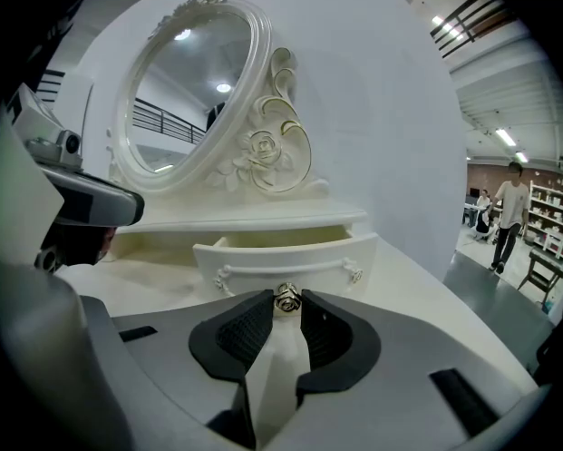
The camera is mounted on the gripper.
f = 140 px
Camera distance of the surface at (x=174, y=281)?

191 mm

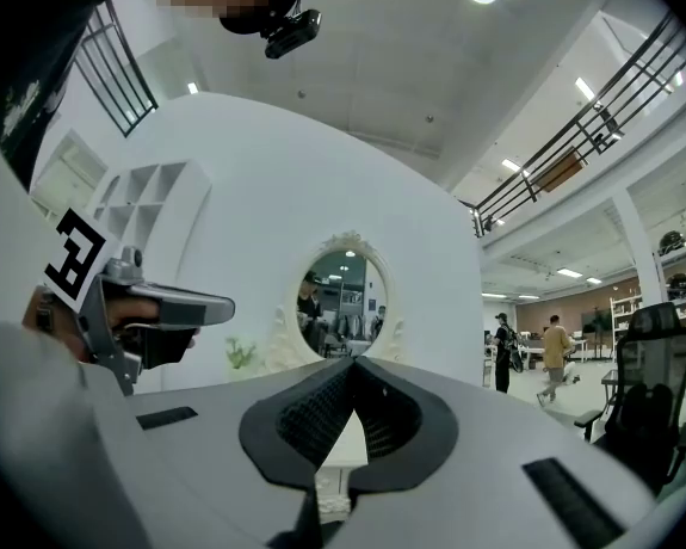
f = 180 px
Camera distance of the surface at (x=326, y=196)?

1003 mm

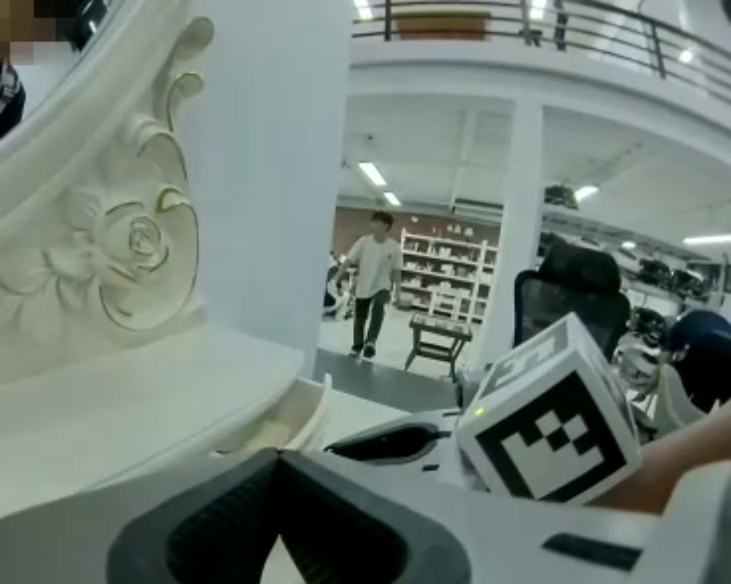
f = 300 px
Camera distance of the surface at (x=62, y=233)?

135 mm

